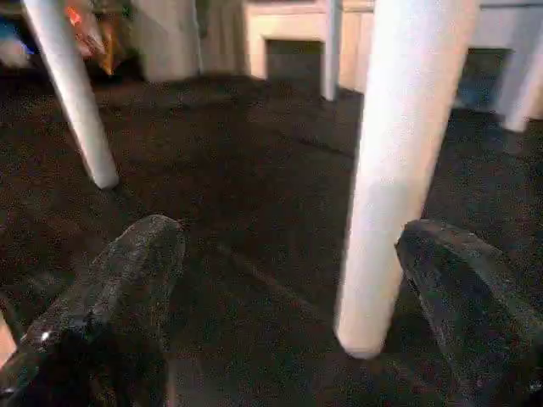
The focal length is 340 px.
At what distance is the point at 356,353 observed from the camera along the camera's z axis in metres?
0.201

